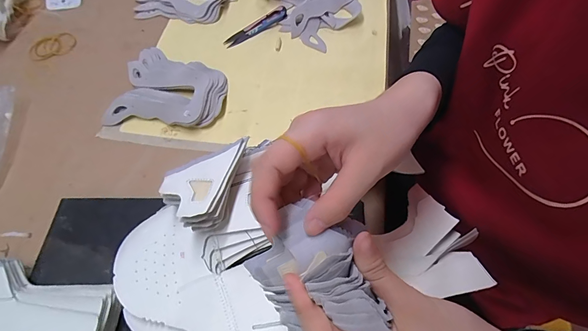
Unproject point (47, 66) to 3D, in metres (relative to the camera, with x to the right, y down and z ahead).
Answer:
(-0.332, -0.133, 0.444)

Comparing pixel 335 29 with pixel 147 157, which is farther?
pixel 335 29

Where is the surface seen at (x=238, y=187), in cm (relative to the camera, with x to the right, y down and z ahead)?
(-5.3, 2.1, 31.0)

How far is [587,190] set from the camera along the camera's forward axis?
0.649 ft

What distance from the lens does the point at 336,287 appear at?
0.18m

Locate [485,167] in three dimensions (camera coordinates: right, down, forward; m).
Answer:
(0.171, 0.002, 0.294)

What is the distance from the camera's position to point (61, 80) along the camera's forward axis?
43.4cm

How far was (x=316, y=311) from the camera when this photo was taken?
18.0cm

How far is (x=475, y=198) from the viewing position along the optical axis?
0.30 metres

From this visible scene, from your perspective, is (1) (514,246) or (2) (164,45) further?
(2) (164,45)

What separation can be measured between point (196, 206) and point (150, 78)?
237 millimetres

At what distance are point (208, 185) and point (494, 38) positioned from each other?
0.26 metres

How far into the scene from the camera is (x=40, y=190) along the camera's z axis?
14.18 inches

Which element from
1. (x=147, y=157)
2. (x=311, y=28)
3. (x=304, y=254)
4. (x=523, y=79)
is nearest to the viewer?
(x=304, y=254)

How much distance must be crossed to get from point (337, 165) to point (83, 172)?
310 millimetres

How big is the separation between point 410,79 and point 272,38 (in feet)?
0.81

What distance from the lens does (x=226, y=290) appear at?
0.888 feet

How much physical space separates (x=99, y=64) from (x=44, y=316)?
12.70 inches

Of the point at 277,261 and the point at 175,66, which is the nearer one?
the point at 277,261

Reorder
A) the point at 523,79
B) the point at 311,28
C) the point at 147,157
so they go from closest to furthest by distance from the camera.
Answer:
the point at 523,79 < the point at 147,157 < the point at 311,28

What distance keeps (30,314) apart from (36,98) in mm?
275

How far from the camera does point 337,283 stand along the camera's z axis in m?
0.18

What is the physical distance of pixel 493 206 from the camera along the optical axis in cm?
28.2
